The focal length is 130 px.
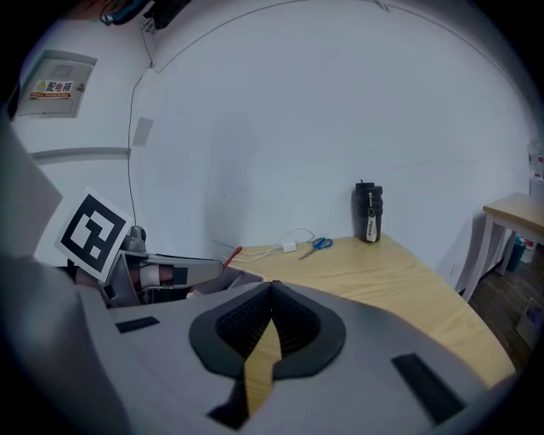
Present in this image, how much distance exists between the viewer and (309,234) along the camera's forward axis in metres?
0.476

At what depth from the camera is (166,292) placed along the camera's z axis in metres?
0.103

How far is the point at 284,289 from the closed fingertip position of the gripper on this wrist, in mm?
22

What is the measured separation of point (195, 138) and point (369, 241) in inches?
32.51

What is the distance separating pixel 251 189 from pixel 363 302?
0.475 metres

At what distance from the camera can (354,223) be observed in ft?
1.393

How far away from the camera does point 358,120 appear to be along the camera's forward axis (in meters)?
0.331

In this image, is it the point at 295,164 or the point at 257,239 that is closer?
the point at 295,164

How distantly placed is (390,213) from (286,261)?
42.1 centimetres

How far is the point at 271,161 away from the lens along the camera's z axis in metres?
0.444

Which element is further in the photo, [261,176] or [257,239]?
[257,239]

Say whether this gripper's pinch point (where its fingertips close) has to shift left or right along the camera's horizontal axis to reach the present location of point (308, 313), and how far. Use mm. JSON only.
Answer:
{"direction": "right", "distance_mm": 27}

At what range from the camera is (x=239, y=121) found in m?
0.430

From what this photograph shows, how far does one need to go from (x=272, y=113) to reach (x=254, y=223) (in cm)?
42.9

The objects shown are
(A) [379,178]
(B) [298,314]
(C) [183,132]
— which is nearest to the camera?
(B) [298,314]

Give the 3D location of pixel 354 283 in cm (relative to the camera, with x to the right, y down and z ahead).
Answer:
(17.3, 13.8, 23.1)

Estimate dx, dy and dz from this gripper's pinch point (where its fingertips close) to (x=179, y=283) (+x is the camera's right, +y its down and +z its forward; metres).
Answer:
(-0.095, 0.018, 0.007)

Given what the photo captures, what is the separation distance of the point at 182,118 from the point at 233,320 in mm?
837

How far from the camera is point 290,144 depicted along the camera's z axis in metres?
0.413

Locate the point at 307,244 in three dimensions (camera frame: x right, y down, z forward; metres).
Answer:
(0.126, 0.097, 0.466)

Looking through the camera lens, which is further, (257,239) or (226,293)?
(257,239)

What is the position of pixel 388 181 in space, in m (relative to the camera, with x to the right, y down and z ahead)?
(0.406, -0.130, 0.355)

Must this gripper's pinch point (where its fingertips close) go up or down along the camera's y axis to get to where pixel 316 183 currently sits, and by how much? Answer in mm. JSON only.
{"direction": "up", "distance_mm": 172}

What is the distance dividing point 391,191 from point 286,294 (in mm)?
518

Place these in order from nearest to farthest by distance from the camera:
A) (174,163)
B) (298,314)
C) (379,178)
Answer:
(298,314)
(379,178)
(174,163)

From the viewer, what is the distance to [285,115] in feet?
1.275

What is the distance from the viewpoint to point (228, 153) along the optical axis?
1.557 feet
